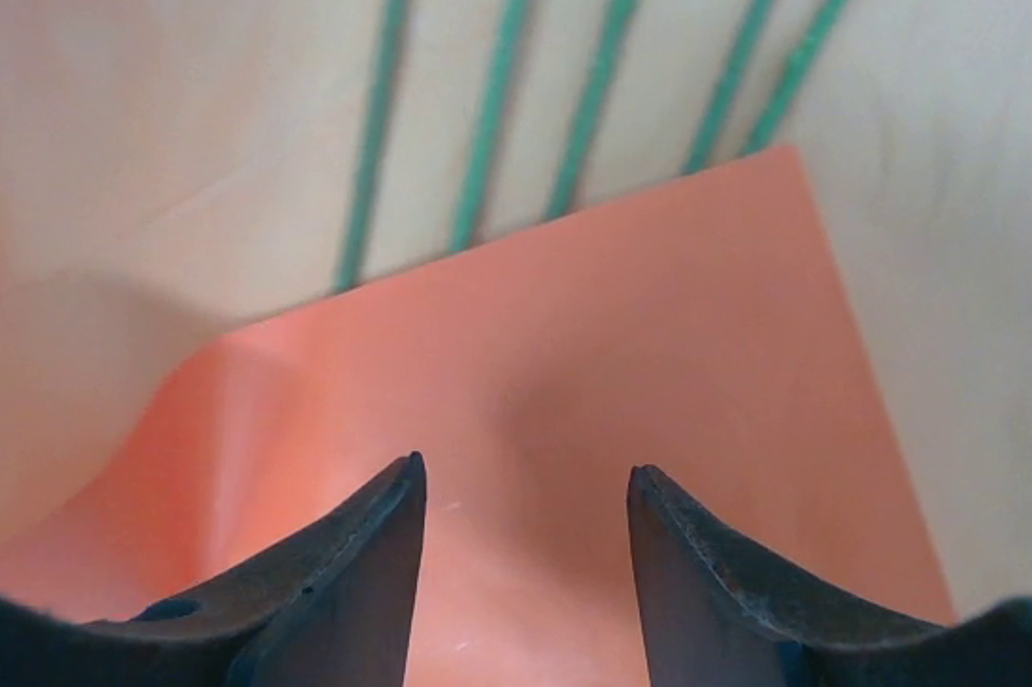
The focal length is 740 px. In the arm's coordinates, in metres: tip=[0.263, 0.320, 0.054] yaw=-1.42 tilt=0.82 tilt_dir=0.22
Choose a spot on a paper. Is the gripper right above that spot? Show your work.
Paper: pixel (568, 368)
Where the gripper would land: (539, 450)
Gap right in the image ≈ 0.008 m
Gap up in the image ≈ 0.021 m
Image right, in the arm's axes = (cos(yaw), sin(yaw)) = (cos(-1.42), sin(-1.42)) = (0.150, -0.989)
Image up, in the arm's axes = (-sin(yaw), cos(yaw)) = (0.989, 0.150)
Move = gap right · image right + gap up · image up = 0.008 · (0.150, -0.989) + 0.021 · (0.989, 0.150) = (0.022, -0.005) m
New position = tip + move = (0.263, 0.320) + (0.022, -0.005) = (0.285, 0.315) m
Distance to move = √(0.022² + (-0.005)²) = 0.023 m
Lined up (within 0.02 m)? 0.023 ≥ 0.02, so no
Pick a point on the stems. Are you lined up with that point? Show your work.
Stems: pixel (493, 104)
Where the gripper would land: (539, 450)
Gap right in the image ≈ -0.011 m
Gap up in the image ≈ 0.087 m
Image right, in the arm's axes = (cos(yaw), sin(yaw)) = (cos(-1.42), sin(-1.42)) = (0.150, -0.989)
Image up, in the arm's axes = (-sin(yaw), cos(yaw)) = (0.989, 0.150)
Move = gap right · image right + gap up · image up = -0.011 · (0.150, -0.989) + 0.087 · (0.989, 0.150) = (0.084, 0.024) m
New position = tip + move = (0.263, 0.320) + (0.084, 0.024) = (0.347, 0.344) m
Distance to move = √(0.084² + 0.024²) = 0.087 m
Lined up (within 0.02 m)? 0.087 ≥ 0.02, so no
